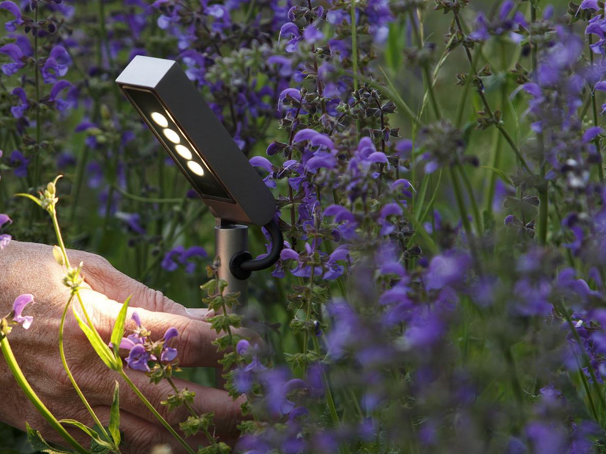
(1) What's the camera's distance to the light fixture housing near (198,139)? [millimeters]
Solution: I'd estimate 741 millimeters.
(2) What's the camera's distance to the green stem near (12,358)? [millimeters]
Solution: I'd estimate 716 millimeters.
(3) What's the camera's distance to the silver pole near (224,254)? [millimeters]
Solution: I'd estimate 796 millimeters.
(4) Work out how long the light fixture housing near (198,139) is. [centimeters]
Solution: Somewhere around 10.2 centimeters.
